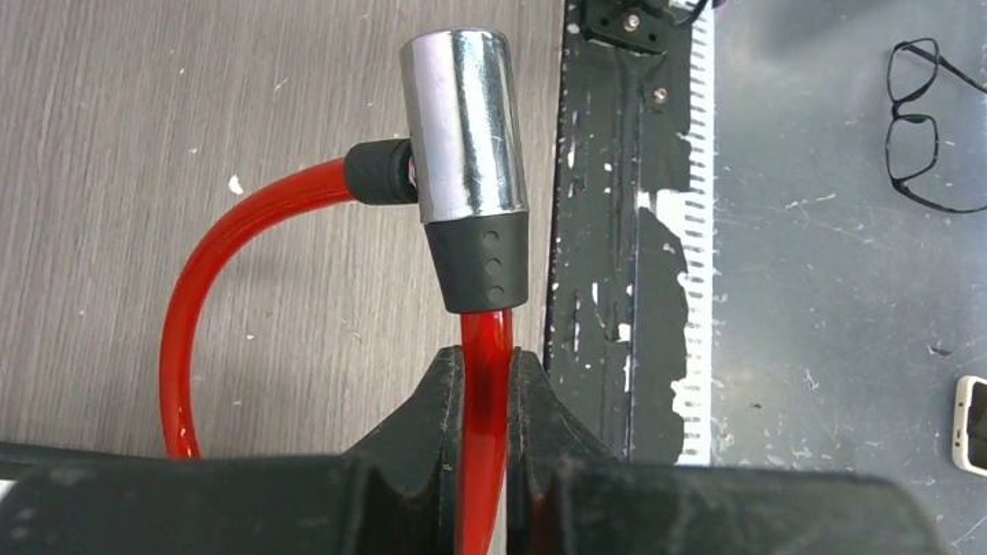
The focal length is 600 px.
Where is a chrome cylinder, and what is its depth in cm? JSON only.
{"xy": [455, 59], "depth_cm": 12.2}
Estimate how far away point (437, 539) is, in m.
0.072
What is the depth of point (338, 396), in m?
0.328
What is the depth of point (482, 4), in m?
0.393
